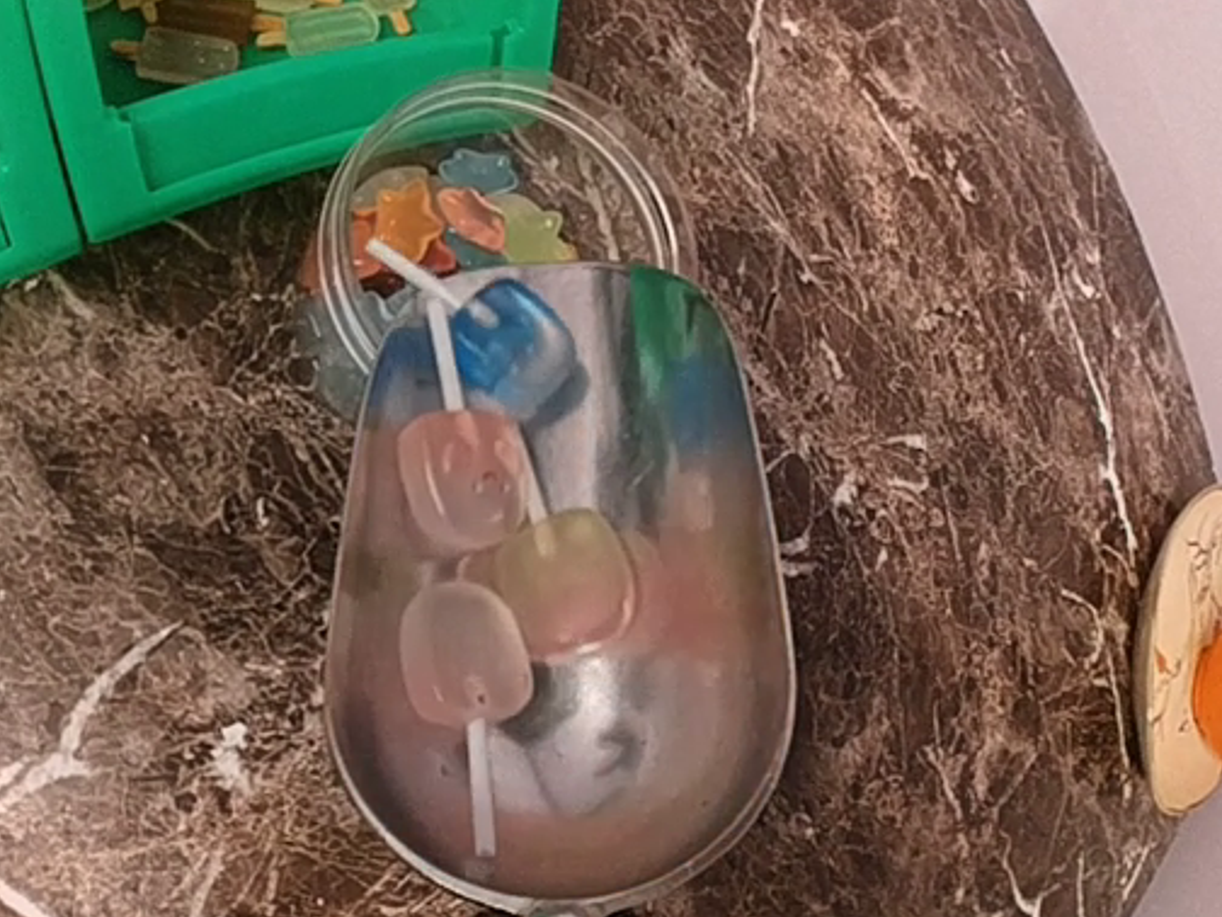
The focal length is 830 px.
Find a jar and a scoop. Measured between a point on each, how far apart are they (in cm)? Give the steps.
Jar: at (585, 168), depth ≈ 18.5 cm
Scoop: at (638, 762), depth ≈ 9.1 cm
Difference in the image plane ≈ 11.1 cm
Depth difference = 18.5 - 9.1 = 9.4 cm
Straight-line distance = sqrt(difference in the image plane^2 + depth difference^2) = sqrt(11.1^2 + 9.4^2) = 14.5 cm
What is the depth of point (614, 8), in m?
0.25
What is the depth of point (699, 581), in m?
0.10
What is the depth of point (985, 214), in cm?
32.6
